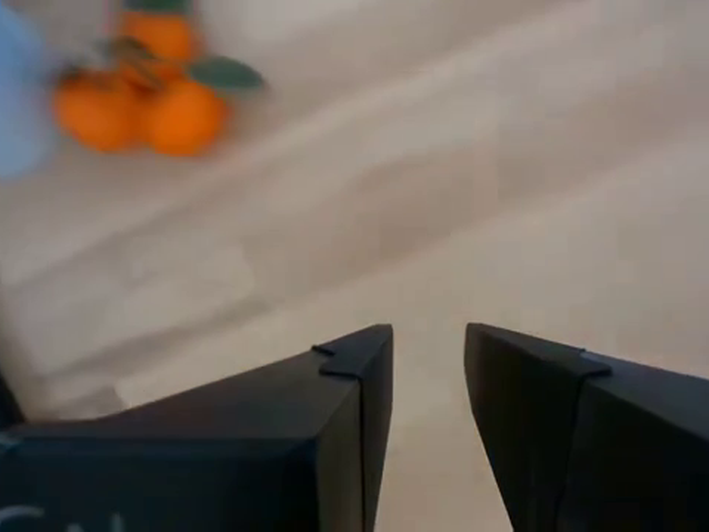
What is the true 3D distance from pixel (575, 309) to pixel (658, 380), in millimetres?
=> 227
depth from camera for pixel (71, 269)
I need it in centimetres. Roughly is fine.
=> 27
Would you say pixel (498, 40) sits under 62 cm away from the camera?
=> yes
